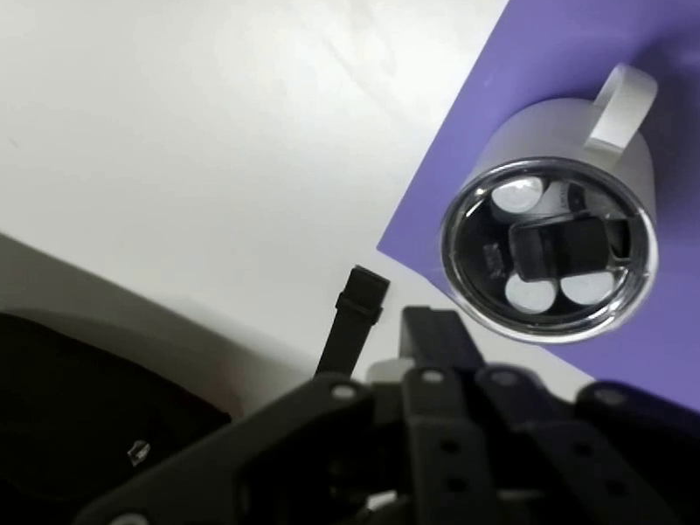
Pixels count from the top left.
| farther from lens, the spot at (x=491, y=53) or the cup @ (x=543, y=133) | The spot at (x=491, y=53) |
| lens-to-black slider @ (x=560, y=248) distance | 27 centimetres |
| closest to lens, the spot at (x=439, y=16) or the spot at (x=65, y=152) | The spot at (x=439, y=16) |
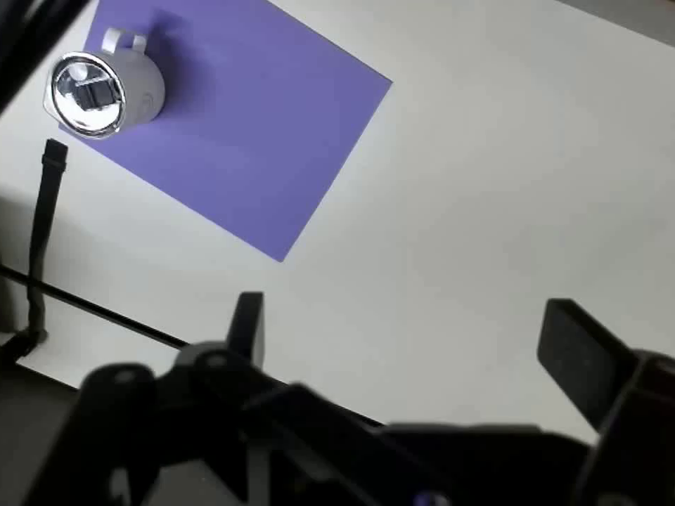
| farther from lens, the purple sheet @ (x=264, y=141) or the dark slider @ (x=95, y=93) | The purple sheet |
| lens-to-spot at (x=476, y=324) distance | 67 centimetres |
